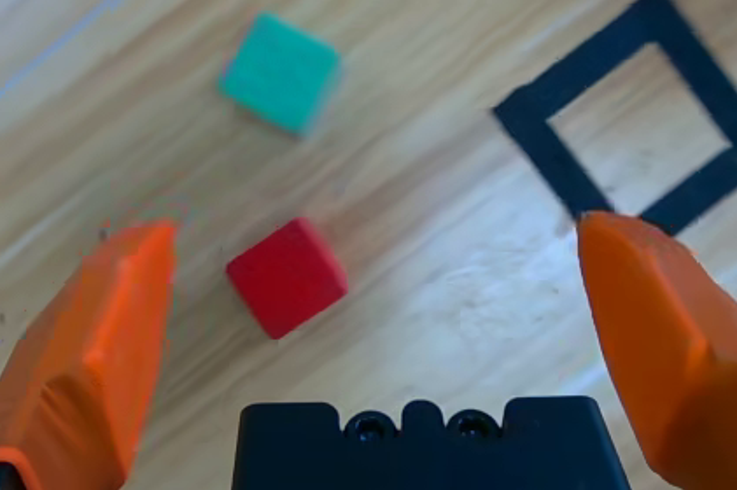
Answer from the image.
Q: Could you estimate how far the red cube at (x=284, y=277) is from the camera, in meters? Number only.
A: 0.299
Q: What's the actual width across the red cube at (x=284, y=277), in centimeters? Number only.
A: 4.3
